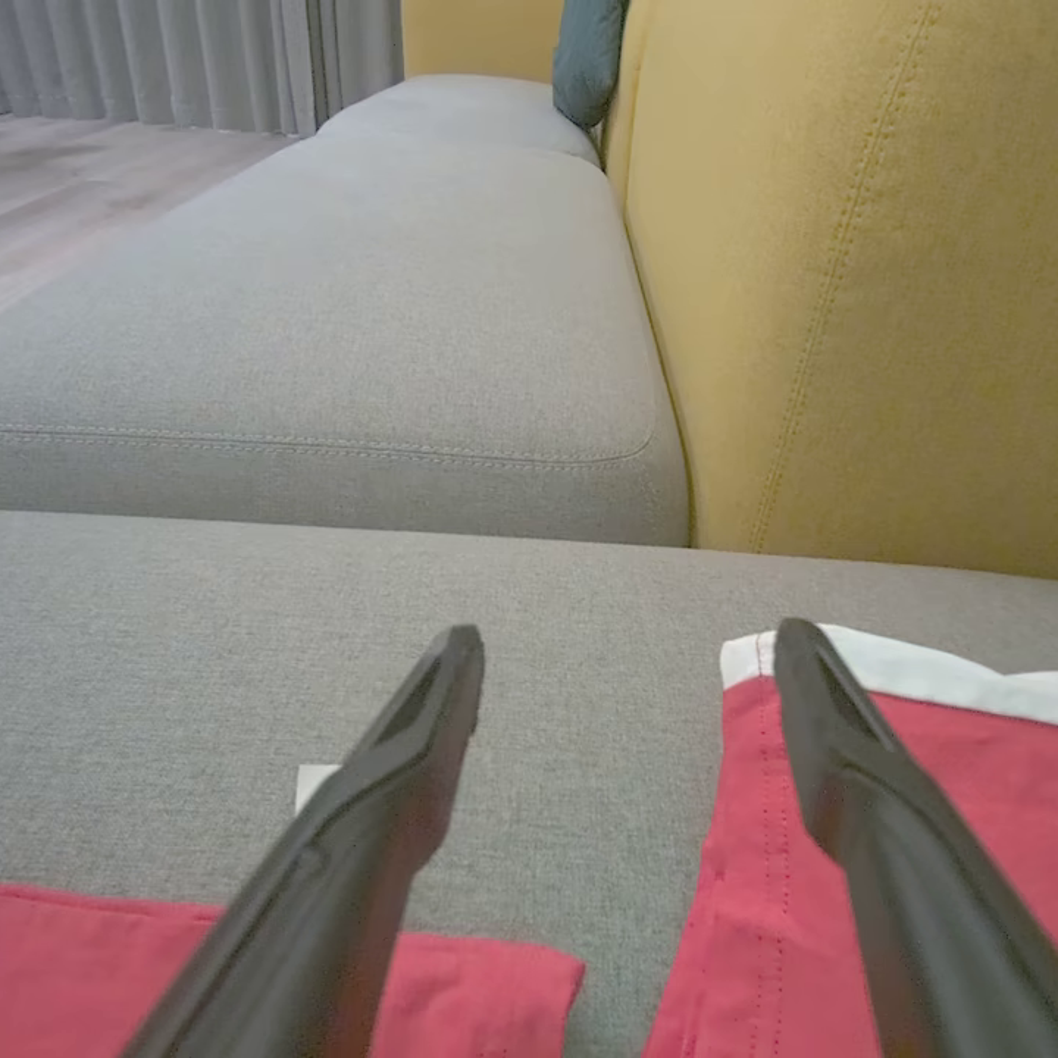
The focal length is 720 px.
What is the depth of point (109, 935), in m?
0.175
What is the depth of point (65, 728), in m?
0.225
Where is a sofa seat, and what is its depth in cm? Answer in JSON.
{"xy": [353, 350], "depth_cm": 52.6}
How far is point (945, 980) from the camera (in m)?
0.061
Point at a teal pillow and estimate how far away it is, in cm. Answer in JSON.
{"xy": [594, 75], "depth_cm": 141.2}
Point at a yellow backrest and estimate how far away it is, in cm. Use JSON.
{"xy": [992, 203], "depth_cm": 34.6}
